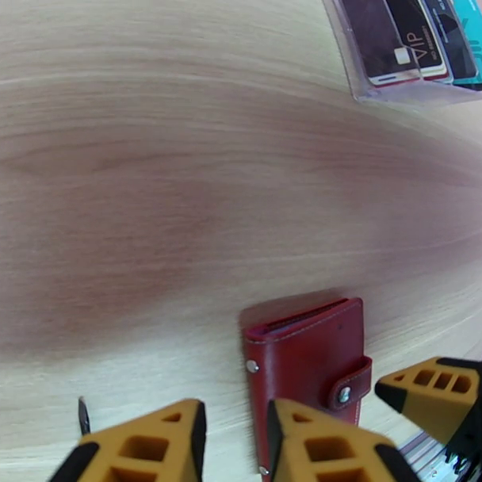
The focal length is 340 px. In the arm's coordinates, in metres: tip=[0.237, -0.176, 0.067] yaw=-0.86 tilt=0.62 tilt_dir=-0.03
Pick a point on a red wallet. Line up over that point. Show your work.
Red wallet: pixel (304, 358)
Going straight down, the gripper lands at: (177, 348)
Error right in the picture ≈ 0.060 m
Error up in the picture ≈ -0.010 m
Picture right, in the arm's axes = (cos(yaw), sin(yaw)) = (cos(-0.86), sin(-0.86)) = (0.652, -0.758)
Picture up, in the arm's axes = (-sin(yaw), cos(yaw)) = (0.758, 0.652)
Move = error right × picture right + error up × picture up = 0.060 × (0.652, -0.758) + (-0.010) × (0.758, 0.652) = (0.032, -0.052) m
New position = tip + move = (0.237, -0.176) + (0.032, -0.052) = (0.269, -0.228) m
Distance to move = √(0.032² + (-0.052)²) = 0.061 m
Lined up before the move (within 0.02 m)? 0.061 ≥ 0.02, so no
